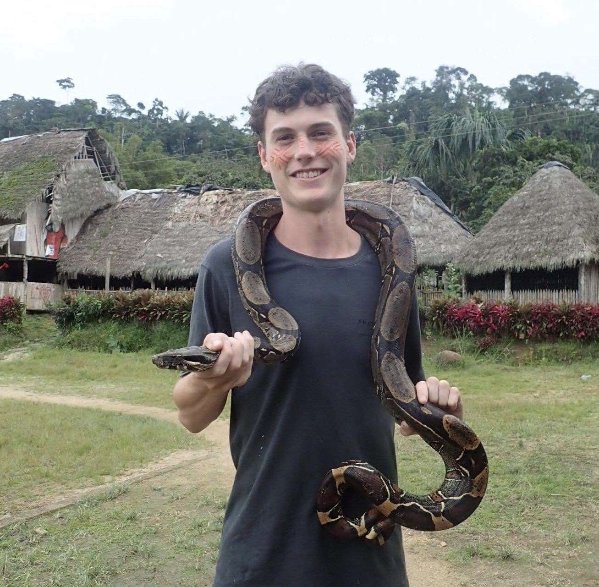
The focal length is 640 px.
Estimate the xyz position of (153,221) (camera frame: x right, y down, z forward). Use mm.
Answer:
(-5834, -2881, 25510)

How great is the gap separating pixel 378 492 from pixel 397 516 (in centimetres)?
13

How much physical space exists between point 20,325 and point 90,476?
14.4 m

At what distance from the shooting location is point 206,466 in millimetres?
7409

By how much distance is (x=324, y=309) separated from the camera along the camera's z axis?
7.00ft

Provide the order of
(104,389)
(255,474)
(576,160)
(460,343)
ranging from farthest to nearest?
1. (576,160)
2. (460,343)
3. (104,389)
4. (255,474)

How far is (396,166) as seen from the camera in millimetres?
40138

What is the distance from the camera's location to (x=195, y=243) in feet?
76.0

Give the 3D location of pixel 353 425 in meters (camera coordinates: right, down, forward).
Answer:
(0.17, 0.43, 2.08)

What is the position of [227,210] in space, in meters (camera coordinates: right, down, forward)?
(-2.73, -3.17, 24.22)

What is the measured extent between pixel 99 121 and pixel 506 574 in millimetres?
56760

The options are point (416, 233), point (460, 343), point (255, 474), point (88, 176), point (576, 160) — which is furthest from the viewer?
point (576, 160)

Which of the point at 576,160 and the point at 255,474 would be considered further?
the point at 576,160

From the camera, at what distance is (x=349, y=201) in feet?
9.69

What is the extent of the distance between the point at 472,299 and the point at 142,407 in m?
9.01

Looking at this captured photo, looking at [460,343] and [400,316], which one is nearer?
[400,316]

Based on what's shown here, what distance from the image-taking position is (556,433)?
8.49 metres

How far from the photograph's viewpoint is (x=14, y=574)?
15.2 feet

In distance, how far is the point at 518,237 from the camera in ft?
61.9

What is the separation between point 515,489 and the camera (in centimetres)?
632

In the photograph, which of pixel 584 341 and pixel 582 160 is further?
pixel 582 160

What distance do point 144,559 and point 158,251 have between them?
63.0 ft

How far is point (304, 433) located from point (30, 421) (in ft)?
28.0
